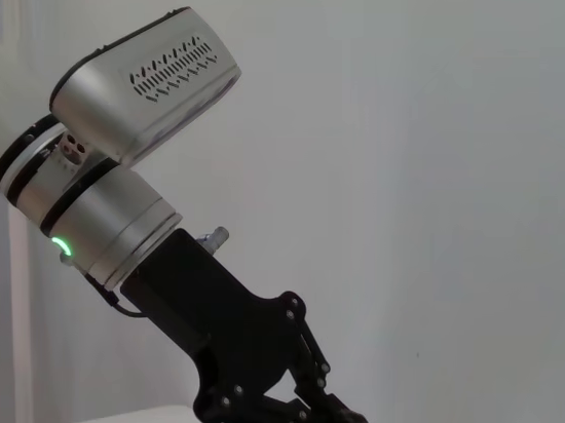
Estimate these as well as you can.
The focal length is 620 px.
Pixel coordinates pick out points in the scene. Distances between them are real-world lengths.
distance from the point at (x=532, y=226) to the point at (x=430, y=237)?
Best guess: 94 mm.
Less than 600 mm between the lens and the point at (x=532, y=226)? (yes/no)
yes
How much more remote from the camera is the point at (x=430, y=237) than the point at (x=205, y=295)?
Close to 159 mm.
